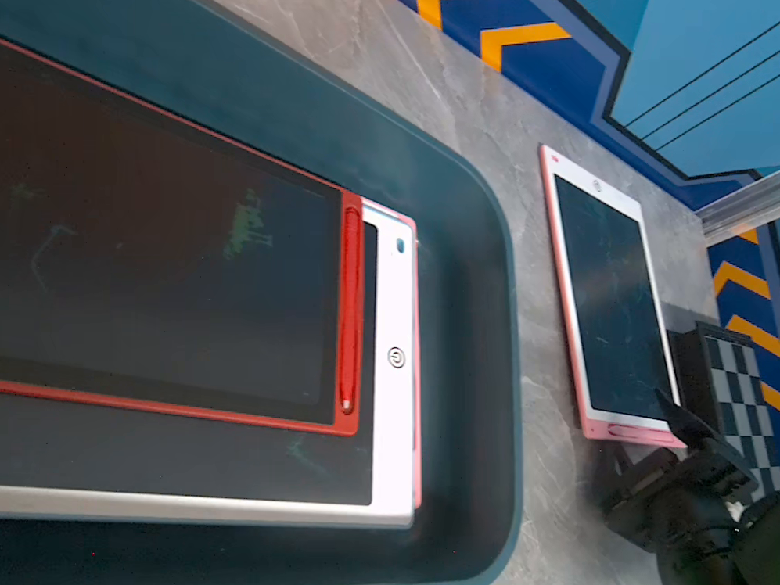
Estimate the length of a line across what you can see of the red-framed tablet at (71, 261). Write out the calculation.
Actual size ≈ 14.3 cm
Opposite edges: (54, 395), (95, 82)
Size in pixels = sqrt((95 - 54)^2 + (395 - 82)^2) = 316 px
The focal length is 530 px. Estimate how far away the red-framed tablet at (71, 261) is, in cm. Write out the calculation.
Depth = focal length * actual size / size in pixels = 530 * 14.3 / 316 = 24.0 cm
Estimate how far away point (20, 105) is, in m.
0.232
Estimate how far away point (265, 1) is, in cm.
36.2
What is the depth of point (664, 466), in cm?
39.8
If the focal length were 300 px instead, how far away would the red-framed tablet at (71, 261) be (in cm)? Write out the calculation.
Depth = focal length * actual size / size in pixels = 300 * 14.3 / 316 = 13.6 cm
